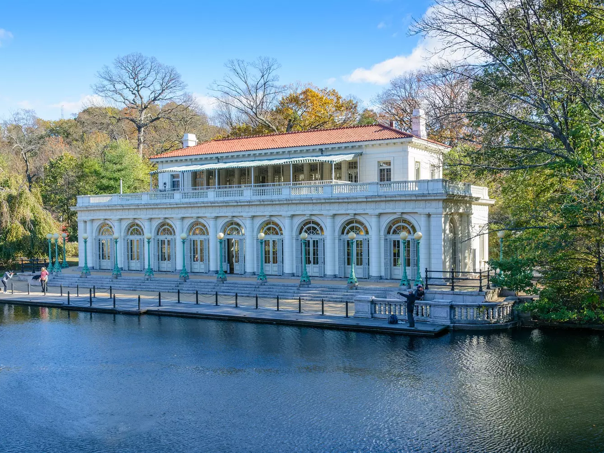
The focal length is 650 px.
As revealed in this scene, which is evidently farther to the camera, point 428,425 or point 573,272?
point 573,272

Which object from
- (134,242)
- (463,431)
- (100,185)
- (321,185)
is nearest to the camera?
(463,431)

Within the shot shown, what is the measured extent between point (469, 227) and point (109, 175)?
32309mm

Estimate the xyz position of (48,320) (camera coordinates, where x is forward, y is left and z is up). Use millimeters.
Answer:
(27804, 10927, -4036)

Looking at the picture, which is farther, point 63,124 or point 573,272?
point 63,124

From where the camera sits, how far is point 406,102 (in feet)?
193

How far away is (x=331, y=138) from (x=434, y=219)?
9.59m

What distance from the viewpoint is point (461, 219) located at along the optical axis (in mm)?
36920

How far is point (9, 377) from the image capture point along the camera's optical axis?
17.8 metres

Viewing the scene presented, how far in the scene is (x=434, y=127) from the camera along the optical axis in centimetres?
4850

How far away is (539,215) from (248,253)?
60.0 ft

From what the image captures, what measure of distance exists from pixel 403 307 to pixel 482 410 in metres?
11.1

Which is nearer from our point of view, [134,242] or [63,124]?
[134,242]

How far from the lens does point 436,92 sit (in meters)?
53.4

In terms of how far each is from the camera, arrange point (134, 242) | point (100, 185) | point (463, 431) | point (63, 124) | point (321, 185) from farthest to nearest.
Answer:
point (63, 124)
point (100, 185)
point (134, 242)
point (321, 185)
point (463, 431)

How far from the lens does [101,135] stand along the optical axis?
68.1 meters

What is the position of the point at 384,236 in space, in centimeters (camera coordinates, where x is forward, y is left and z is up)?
(3495, -439, -55)

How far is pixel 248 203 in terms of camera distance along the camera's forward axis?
38441 mm

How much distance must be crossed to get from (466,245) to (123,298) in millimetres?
19212

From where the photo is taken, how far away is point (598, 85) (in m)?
23.6

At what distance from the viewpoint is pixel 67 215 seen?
59.5m

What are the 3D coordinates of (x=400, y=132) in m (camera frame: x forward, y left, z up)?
(38.35, -5.78, 5.50)

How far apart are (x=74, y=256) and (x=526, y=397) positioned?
5252cm
